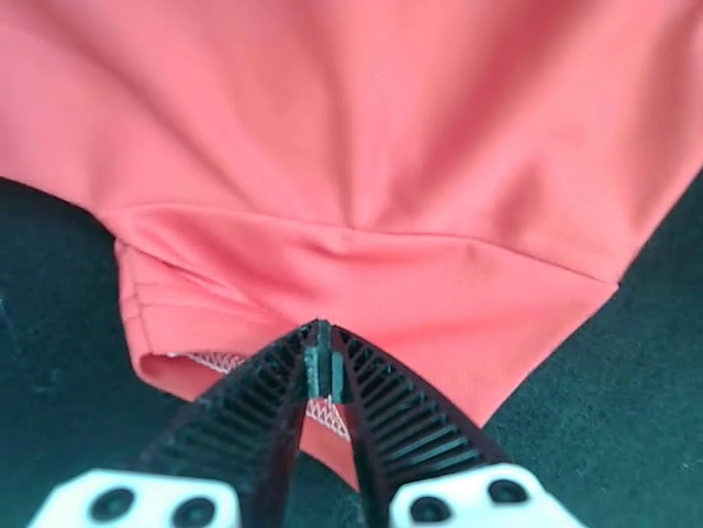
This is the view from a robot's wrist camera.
> Can you tell me whether pixel 656,460 or pixel 461,176 is closer to the camera?
Pixel 461,176
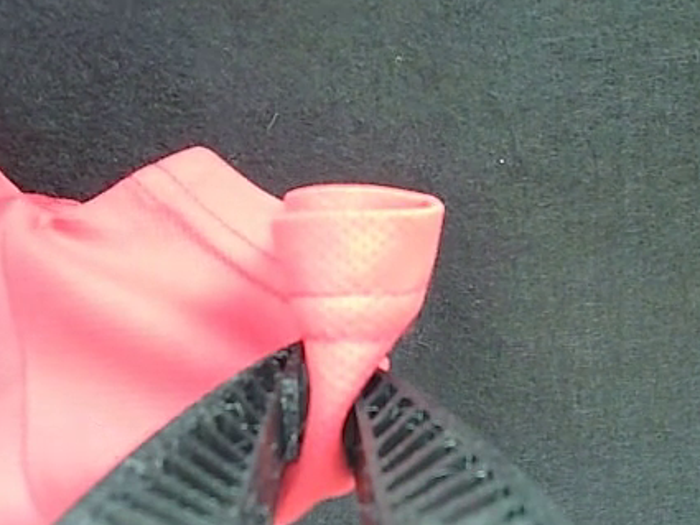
> Can you tell me whether pixel 326,287 or pixel 206,78 is closer to the camera?
Pixel 326,287
